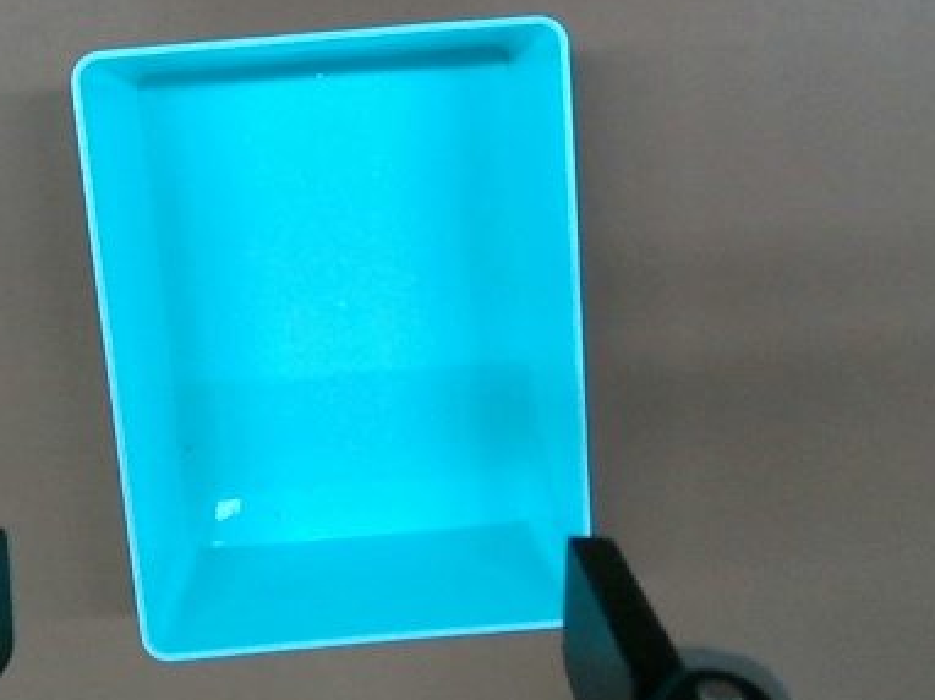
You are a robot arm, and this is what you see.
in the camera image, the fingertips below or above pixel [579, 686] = above
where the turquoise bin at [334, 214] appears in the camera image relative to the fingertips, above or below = above
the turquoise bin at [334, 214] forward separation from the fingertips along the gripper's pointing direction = 40.6 cm
